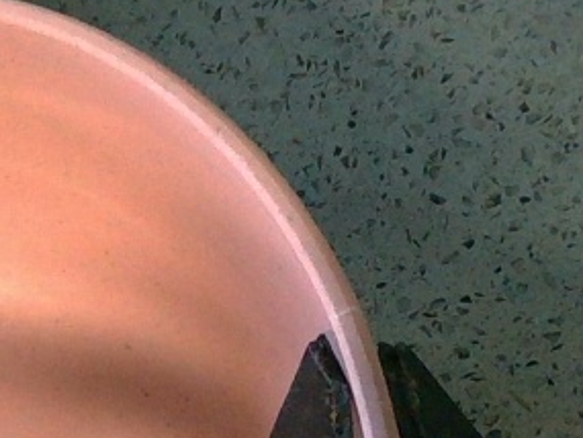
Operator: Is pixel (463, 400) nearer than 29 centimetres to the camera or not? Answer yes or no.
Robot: yes
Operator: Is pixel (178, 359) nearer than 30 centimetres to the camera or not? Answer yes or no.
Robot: yes
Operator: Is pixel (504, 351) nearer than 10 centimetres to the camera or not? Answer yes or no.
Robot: no
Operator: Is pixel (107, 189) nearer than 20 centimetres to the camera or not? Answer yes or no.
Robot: yes
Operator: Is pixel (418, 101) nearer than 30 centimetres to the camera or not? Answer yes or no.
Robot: yes
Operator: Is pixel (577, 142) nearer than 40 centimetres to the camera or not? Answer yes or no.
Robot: yes
